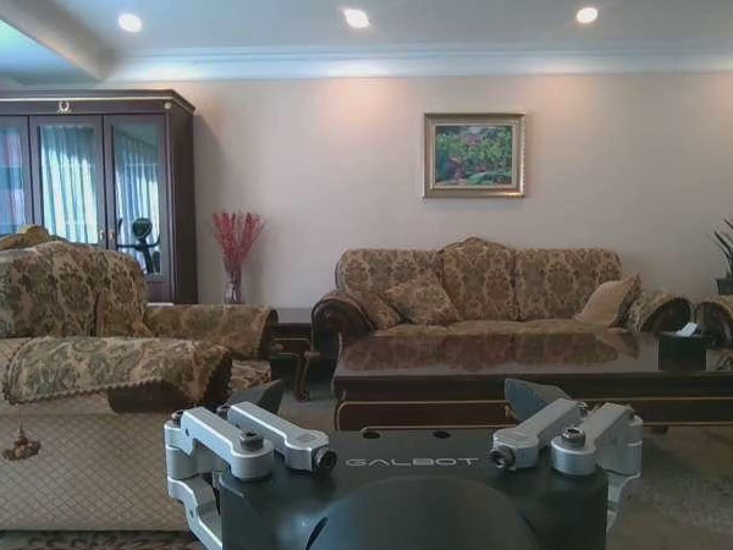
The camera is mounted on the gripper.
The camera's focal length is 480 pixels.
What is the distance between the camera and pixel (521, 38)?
3.686 meters
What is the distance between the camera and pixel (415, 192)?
3.888 meters
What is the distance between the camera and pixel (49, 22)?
3.235 meters
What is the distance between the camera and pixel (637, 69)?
3.807 meters
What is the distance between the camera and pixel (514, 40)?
3.732 meters
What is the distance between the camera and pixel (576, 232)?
3.865 meters
